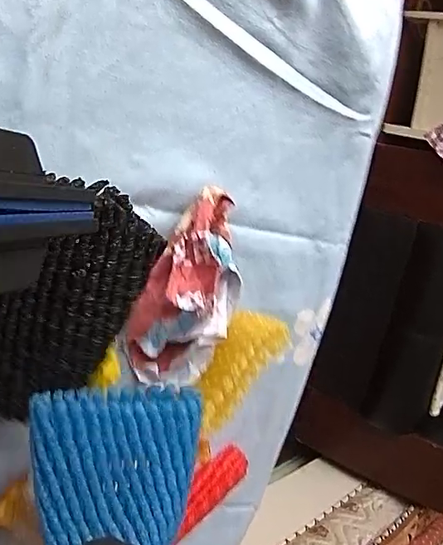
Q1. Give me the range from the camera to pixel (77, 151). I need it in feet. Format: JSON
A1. {"answer_ft": 0.7}

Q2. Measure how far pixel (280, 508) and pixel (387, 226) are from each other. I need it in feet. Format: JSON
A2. {"answer_ft": 2.6}

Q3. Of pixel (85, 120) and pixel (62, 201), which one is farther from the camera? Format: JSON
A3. {"answer": "pixel (85, 120)"}

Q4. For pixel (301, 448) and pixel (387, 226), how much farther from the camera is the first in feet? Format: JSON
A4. {"answer_ft": 0.7}

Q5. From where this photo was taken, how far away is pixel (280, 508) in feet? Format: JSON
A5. {"answer_ft": 4.0}

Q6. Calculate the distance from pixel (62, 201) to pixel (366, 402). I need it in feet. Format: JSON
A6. {"answer_ft": 4.5}

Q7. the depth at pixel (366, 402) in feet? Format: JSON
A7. {"answer_ft": 4.4}

